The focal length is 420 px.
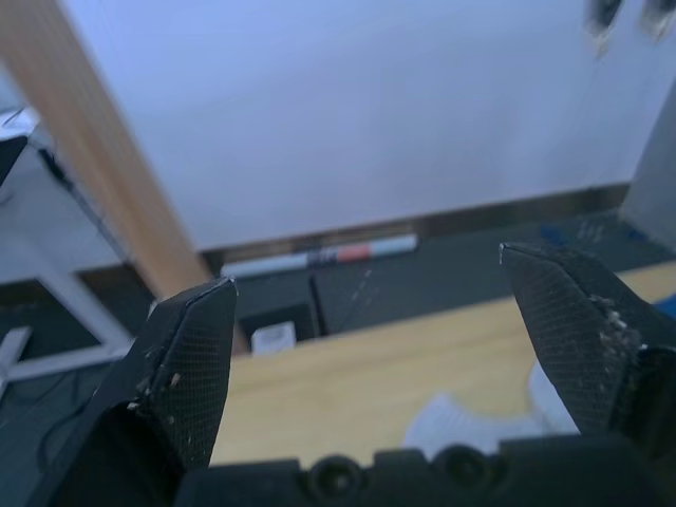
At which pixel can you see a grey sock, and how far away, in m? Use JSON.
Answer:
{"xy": [465, 417], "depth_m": 0.282}

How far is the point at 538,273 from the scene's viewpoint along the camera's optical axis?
0.09m

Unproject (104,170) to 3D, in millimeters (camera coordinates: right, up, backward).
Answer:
(-143, 48, -248)

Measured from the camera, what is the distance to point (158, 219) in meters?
0.28

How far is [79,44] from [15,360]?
127.6 cm

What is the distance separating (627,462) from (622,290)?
3.1cm

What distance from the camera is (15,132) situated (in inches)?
29.85

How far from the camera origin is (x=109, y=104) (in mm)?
238

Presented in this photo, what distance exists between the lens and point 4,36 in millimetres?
199

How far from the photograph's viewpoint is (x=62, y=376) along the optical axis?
1.10 m

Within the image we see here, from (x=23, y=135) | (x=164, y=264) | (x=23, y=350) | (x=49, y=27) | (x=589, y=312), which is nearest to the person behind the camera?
(x=589, y=312)

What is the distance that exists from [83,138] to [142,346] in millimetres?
217

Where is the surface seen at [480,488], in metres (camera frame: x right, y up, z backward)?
(0.017, -0.029, -0.050)

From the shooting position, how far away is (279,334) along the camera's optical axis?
3.224 feet

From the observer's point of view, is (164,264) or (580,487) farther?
(164,264)

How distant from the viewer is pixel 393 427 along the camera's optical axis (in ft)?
0.93

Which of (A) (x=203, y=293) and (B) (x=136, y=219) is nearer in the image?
(A) (x=203, y=293)

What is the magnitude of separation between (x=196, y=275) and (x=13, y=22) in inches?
7.31
